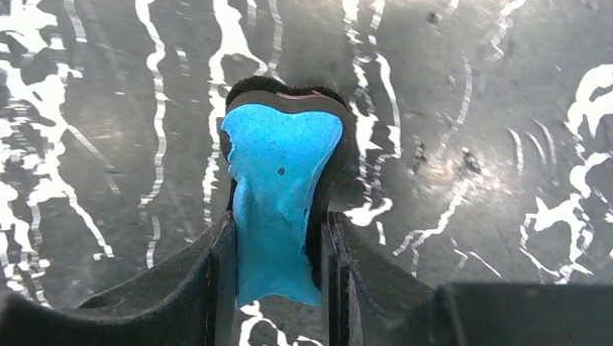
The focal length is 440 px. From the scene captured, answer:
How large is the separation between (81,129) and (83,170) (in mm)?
22

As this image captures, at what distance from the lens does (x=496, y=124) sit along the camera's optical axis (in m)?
0.180

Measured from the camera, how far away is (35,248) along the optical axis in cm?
24.0

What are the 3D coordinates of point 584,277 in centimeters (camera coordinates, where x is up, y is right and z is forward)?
(-4.7, 12.4, 19.5)

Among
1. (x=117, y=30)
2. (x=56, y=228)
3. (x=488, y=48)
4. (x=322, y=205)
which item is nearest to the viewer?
(x=322, y=205)

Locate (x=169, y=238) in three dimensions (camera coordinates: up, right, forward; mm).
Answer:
(-34, -70, 224)

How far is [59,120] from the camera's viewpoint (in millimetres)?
213

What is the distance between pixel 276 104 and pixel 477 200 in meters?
0.113

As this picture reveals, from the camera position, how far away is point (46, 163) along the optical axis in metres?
0.222

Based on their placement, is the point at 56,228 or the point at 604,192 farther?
the point at 56,228

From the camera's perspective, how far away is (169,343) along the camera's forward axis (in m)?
0.066

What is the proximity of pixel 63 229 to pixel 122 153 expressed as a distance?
2.37 inches

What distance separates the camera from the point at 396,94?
0.600 feet

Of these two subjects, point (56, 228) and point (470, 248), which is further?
point (56, 228)

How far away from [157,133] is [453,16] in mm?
140

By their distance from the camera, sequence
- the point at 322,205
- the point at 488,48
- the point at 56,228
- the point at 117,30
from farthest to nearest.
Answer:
the point at 56,228, the point at 117,30, the point at 488,48, the point at 322,205

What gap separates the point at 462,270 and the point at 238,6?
0.154 meters

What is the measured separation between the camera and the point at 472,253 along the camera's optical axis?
0.200 m

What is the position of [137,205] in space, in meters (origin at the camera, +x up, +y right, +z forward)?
(-0.016, -0.085, 0.220)

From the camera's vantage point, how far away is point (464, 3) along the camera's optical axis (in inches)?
6.61

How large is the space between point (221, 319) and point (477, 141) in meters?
0.128

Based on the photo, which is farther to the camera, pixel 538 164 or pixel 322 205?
pixel 538 164

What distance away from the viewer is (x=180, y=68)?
0.194m
